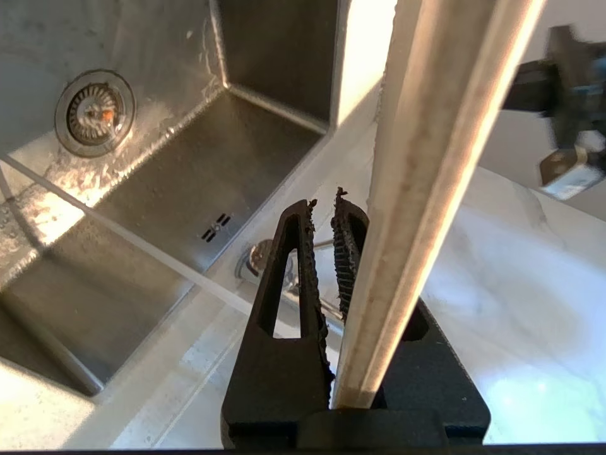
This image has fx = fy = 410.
Between the spot at (507,140) and the spot at (134,210), what's the distance?
Options: 5566 millimetres | 2679 millimetres | 1290 millimetres | 621 millimetres
=> 621 millimetres
Between the spot at (543,74) and the spot at (329,112), what's the distance?
Options: 358 millimetres | 568 millimetres | 1432 millimetres | 902 millimetres
=> 358 millimetres
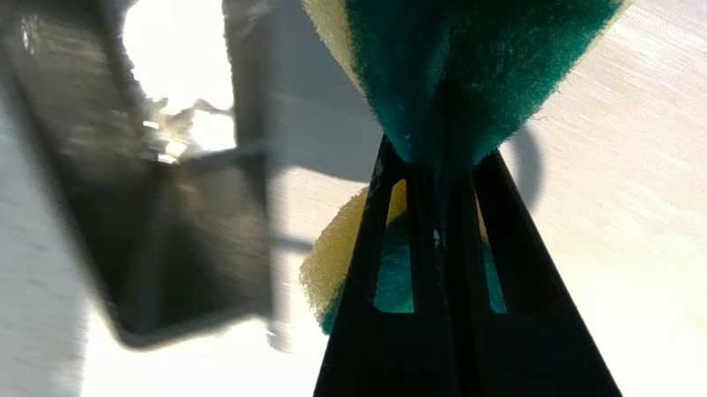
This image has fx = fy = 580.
Between the spot at (276,384) and the spot at (215,324), what's the distance?
Options: 27 millimetres | 57 millimetres | 13 millimetres
=> 57 millimetres
Between the spot at (5,351) and the spot at (45,320), what's the distance? Answer in mm.
=> 25 millimetres
